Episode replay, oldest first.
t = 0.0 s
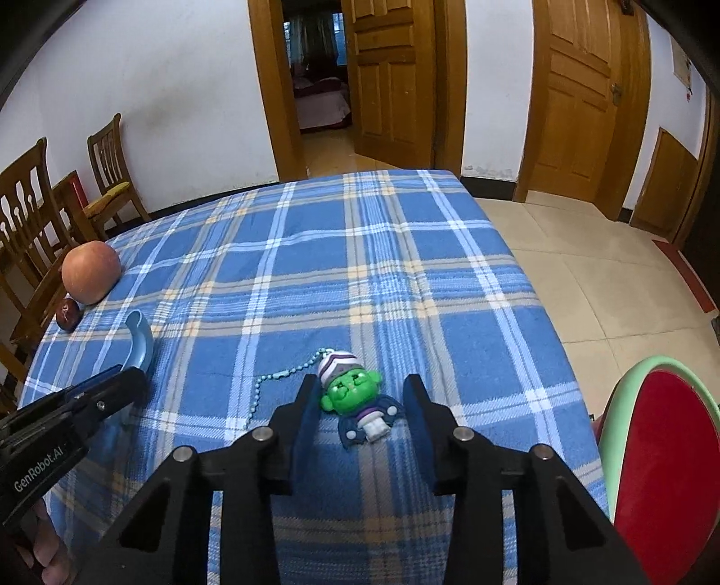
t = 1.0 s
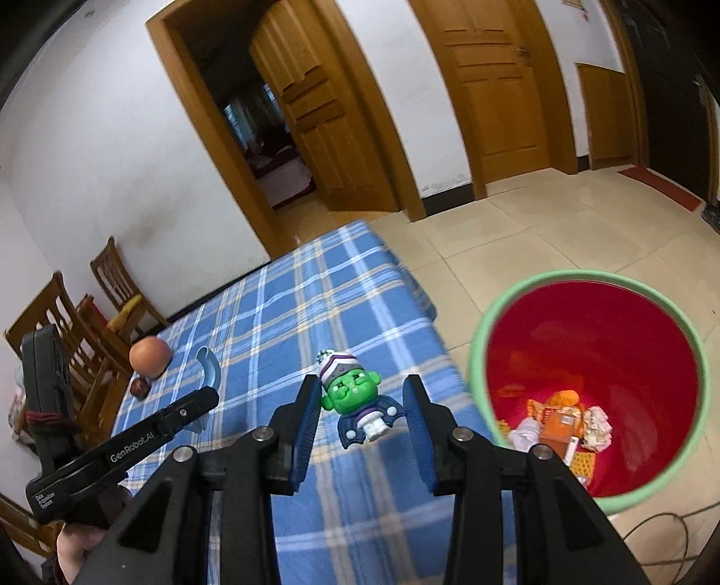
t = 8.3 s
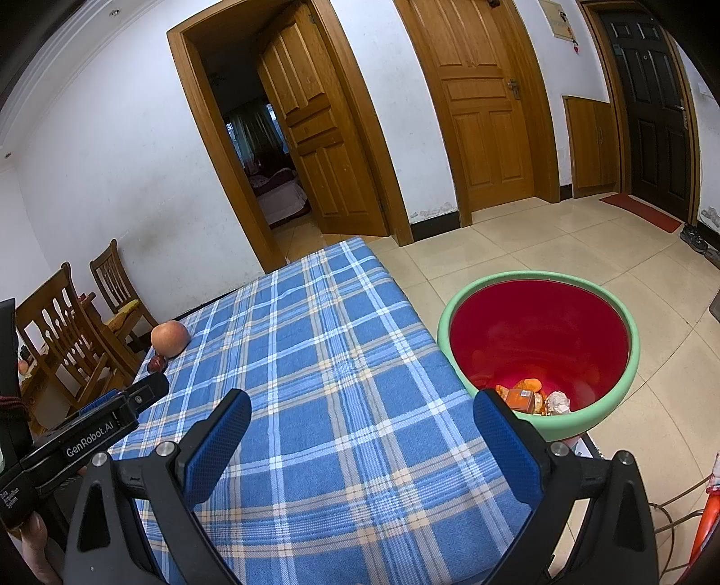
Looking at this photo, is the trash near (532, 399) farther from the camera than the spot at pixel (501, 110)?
no
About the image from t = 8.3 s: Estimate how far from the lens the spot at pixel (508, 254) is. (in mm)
1343
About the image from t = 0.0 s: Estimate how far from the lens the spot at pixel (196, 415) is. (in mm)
124
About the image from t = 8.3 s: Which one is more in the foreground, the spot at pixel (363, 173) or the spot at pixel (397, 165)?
spot at pixel (397, 165)
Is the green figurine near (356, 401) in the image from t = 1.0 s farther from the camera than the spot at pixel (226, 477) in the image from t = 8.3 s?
no
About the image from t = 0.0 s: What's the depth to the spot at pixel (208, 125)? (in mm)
1055
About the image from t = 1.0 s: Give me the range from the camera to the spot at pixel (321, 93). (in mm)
1364
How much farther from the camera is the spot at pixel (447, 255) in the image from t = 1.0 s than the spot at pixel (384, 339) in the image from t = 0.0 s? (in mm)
1113
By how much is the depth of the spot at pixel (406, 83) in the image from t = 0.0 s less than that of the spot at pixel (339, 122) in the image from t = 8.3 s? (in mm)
321
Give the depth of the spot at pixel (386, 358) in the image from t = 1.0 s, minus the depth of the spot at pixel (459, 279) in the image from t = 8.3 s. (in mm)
-1077
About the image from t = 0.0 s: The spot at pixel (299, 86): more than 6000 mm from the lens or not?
no
